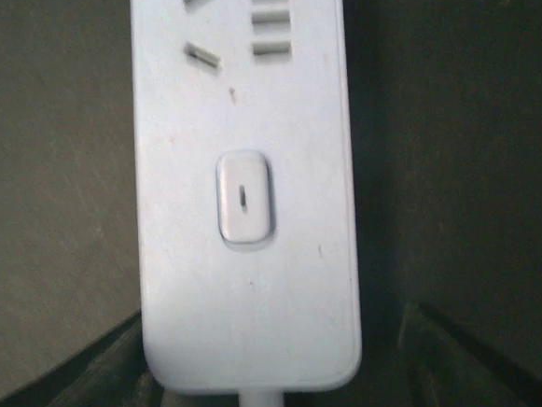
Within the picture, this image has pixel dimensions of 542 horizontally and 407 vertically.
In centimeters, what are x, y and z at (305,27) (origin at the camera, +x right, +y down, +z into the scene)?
(0.7, -3.8, 7.7)

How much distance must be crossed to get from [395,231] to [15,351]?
4.42 inches

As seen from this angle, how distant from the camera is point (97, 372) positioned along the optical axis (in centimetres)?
6.4

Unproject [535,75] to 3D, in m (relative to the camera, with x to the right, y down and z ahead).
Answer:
(0.073, -0.035, 0.098)

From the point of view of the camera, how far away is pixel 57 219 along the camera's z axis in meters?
0.10

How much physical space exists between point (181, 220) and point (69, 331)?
0.06m

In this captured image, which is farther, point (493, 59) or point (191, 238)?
point (493, 59)

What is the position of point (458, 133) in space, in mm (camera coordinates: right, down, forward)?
(52, -19, 99)

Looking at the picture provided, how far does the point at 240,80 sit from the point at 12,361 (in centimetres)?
10.2

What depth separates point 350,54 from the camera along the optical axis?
10.1 cm

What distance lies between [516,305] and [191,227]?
0.09 metres

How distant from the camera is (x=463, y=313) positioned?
9.8cm

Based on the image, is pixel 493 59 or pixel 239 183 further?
pixel 493 59

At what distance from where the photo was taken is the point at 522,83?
0.323ft

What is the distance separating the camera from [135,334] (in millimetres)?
78

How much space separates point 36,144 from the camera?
106mm

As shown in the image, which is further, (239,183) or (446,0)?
(446,0)

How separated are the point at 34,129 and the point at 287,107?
79mm

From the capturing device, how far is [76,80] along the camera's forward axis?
10.6cm

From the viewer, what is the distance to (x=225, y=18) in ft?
0.26

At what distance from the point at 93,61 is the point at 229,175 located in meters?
0.07
